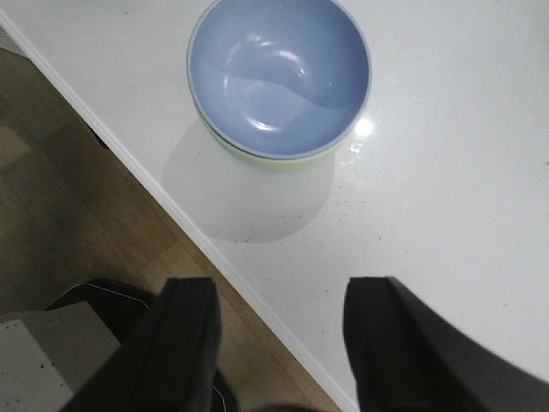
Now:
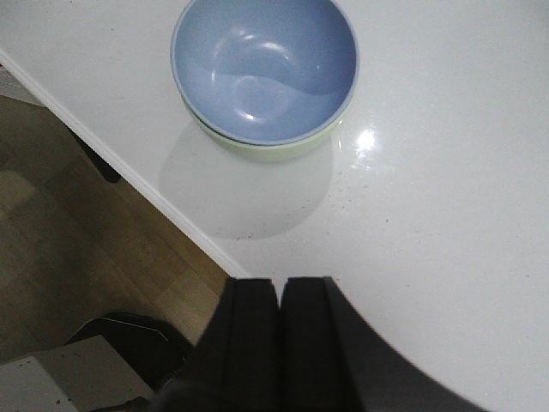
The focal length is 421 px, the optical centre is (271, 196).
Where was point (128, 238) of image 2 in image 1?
[119, 206]
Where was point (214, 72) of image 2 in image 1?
[227, 74]
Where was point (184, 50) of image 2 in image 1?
[201, 53]
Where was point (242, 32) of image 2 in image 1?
[259, 38]
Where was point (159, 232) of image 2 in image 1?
[150, 203]
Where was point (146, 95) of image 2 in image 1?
[156, 87]
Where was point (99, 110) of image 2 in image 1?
[109, 97]
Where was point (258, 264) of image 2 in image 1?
[253, 269]
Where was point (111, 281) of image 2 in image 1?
[99, 247]
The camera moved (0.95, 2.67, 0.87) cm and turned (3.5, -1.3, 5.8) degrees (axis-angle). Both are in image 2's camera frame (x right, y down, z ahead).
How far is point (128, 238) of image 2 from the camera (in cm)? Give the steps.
Match in image 1: (119, 206)
Lens distortion: small
With the camera's turn undone = (119, 206) rotated by (-3.5, 1.3, -5.8) degrees = (132, 246)
Disparity in y = 246 − 238 = 8 px, too small to triangulate
Depth ≈ 115.9 cm
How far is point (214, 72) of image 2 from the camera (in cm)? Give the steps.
Match in image 1: (227, 74)
Lens distortion: small
With the camera's turn undone = (227, 74) rotated by (-3.5, 1.3, -5.8) degrees = (227, 106)
Disparity in y = 106 − 72 = 34 px
Pixels from centre = 106 − 196 = -90 px
Depth = (focal length × move down − pixels from centre × move ahead) ÷ disparity = (421 × 2.67 − (-90) × 0.87) ÷ 34 = (1124.07 − (-78.3)) ÷ 34 = 1202.37 ÷ 34 = 35.4 cm
